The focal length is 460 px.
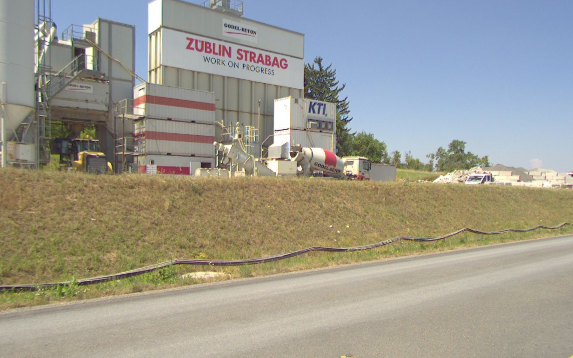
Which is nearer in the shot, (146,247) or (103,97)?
(146,247)

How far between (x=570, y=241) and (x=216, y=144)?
23.9 m

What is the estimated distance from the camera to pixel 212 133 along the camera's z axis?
3795 cm

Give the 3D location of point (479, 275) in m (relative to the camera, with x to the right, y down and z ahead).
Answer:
(3.71, 1.80, 9.00)

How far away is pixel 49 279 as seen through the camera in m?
8.86

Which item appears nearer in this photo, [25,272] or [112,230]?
[25,272]

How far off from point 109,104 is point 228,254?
1101 inches

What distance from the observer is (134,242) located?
37.4 ft

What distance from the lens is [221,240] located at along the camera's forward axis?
1303cm

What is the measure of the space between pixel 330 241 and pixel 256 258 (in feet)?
16.5

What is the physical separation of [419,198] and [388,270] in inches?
550

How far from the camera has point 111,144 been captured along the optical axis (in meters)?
36.2

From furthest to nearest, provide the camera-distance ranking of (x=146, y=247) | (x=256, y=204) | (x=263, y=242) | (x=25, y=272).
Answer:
(x=256, y=204), (x=263, y=242), (x=146, y=247), (x=25, y=272)

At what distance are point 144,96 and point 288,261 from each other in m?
27.2

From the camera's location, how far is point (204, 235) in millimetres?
12981

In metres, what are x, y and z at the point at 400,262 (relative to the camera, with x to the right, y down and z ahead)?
(2.66, 1.89, 10.88)

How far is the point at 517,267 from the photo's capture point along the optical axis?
10246 mm

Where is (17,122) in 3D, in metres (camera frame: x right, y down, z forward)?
(-17.21, -3.52, 28.97)

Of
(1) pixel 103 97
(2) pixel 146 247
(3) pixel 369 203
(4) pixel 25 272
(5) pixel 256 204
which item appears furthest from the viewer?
(1) pixel 103 97

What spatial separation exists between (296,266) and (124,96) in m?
30.8

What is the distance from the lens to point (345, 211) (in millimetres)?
18066

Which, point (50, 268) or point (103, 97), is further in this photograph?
point (103, 97)

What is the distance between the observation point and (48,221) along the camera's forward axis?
10778 mm
